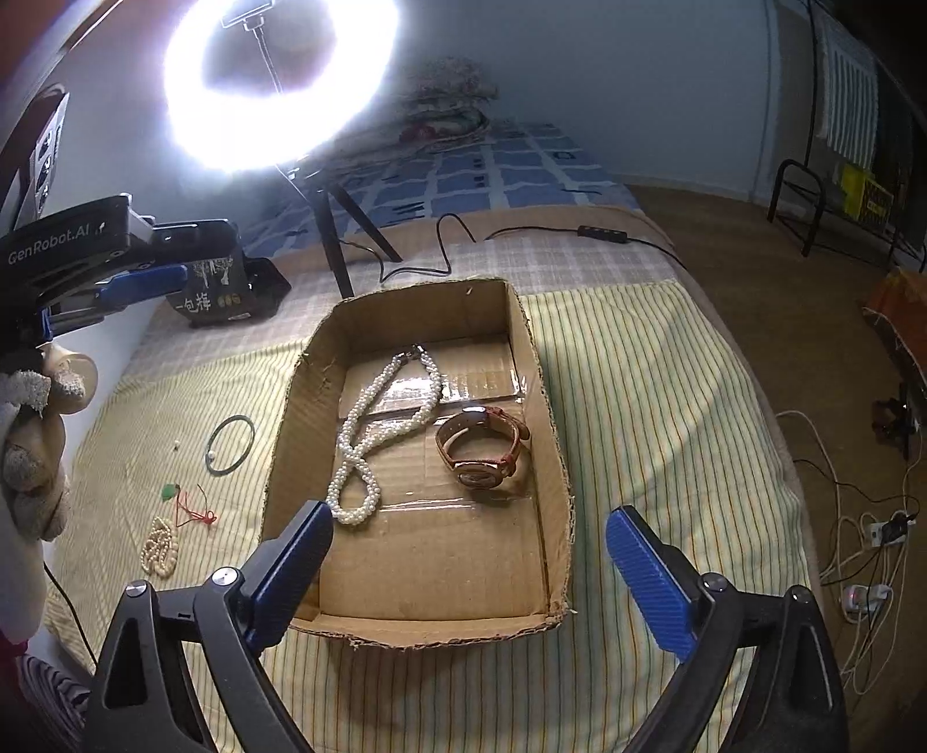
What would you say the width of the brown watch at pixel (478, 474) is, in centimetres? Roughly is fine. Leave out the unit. 6
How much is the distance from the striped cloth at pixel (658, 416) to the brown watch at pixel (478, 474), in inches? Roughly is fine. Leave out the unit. 6
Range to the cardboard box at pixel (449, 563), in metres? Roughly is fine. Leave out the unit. 0.21
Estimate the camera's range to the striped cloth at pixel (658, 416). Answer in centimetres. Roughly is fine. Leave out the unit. 25
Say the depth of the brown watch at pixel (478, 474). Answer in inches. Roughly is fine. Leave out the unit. 9
